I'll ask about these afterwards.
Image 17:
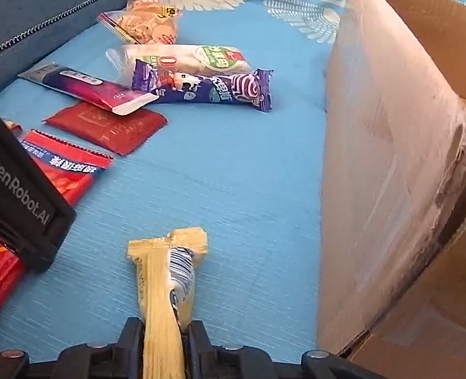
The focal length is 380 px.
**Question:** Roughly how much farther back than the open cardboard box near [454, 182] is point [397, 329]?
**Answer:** by 1.4 inches

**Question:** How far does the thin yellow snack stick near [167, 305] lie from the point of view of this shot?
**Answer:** It's roughly 5.1 inches from the lens.

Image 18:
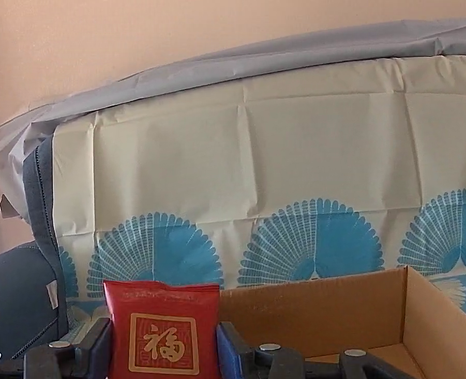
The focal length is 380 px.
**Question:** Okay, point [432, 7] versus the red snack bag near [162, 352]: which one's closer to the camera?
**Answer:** The red snack bag near [162, 352] is nearer the lens.

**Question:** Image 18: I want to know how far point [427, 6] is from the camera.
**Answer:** The depth is 32.1 inches.

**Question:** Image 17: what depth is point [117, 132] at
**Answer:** Roughly 10.2 inches.

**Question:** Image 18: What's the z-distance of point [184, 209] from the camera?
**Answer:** Maybe 28.0 inches.

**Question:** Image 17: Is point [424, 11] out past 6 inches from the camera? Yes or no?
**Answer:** yes

